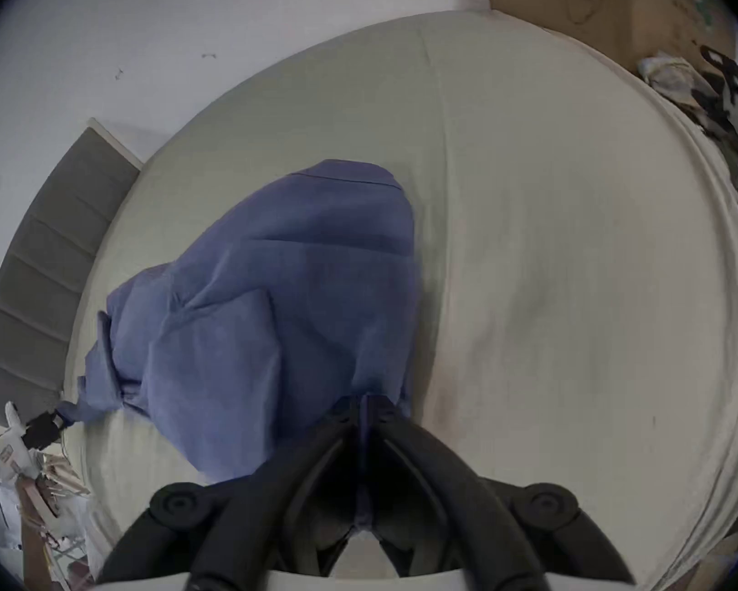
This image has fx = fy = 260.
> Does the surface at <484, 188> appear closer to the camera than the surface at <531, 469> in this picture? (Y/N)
N
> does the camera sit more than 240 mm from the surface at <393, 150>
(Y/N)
N
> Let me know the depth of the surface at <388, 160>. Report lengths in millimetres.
185
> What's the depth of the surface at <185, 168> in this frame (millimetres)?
377
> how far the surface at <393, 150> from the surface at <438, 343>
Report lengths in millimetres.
155
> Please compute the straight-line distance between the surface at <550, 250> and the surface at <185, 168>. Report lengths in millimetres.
569
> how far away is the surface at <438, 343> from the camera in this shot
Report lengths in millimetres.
126
